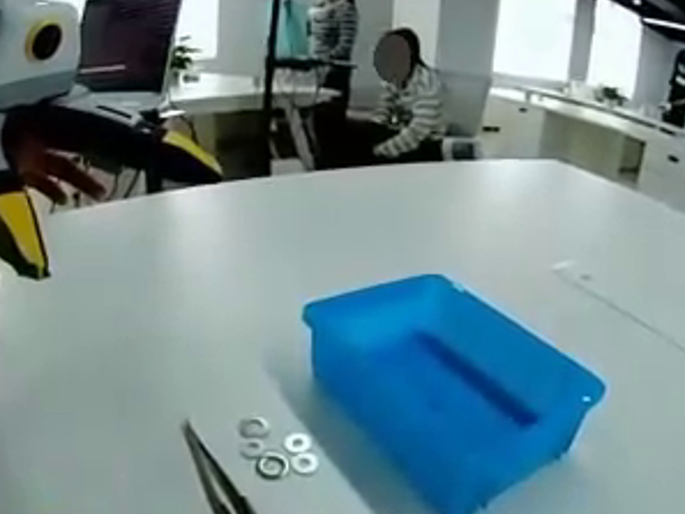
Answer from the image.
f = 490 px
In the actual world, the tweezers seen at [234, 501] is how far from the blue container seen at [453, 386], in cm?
about 17.2 centimeters

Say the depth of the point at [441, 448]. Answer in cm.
about 21.4 centimeters

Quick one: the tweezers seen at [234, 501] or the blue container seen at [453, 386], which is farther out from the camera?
the blue container

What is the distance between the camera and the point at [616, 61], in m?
about 5.366 meters

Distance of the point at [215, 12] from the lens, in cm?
about 386.6 centimeters

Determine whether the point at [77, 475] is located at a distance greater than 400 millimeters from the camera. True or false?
false

